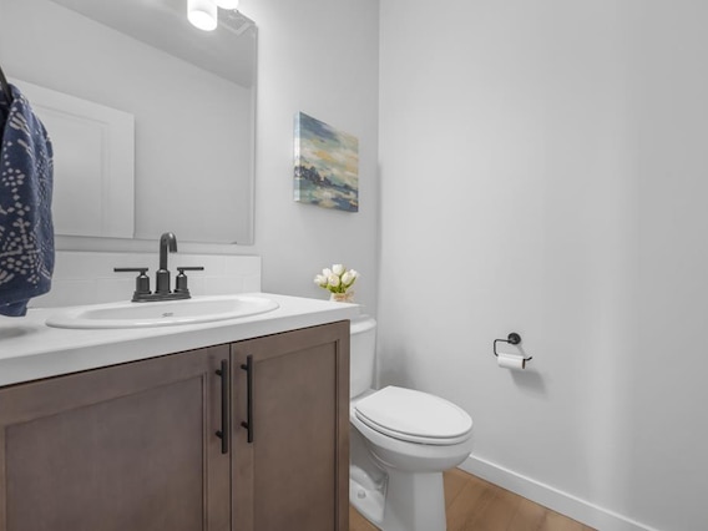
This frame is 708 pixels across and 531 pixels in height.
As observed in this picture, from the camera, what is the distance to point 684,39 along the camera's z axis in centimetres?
110

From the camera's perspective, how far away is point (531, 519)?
4.38 feet

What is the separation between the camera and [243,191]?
1.36m

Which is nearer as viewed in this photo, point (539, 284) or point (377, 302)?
point (539, 284)

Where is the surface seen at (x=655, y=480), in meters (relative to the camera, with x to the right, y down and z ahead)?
(1.08, 0.77, 1.16)

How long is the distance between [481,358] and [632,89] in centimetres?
123

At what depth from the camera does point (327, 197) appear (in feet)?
5.40

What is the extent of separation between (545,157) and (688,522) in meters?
1.41

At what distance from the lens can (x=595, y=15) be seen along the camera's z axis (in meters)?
1.27

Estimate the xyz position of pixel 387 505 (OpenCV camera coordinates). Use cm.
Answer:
(13, 91, 126)

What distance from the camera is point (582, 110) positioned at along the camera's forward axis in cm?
130

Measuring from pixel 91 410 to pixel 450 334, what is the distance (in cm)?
146

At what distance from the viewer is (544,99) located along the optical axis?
4.57 feet

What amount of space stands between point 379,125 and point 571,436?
184 centimetres

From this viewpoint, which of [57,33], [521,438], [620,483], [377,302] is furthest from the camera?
[377,302]

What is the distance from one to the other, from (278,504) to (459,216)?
137cm

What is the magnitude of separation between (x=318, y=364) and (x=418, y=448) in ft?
1.56

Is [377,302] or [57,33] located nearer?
[57,33]

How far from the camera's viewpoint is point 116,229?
41.3 inches

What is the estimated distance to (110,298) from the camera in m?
1.01

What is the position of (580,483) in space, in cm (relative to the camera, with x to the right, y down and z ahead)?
(91, 88, 131)

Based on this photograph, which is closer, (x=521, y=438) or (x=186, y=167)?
(x=186, y=167)

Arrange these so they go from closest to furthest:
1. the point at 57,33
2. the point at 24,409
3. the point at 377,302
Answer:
the point at 24,409 < the point at 57,33 < the point at 377,302
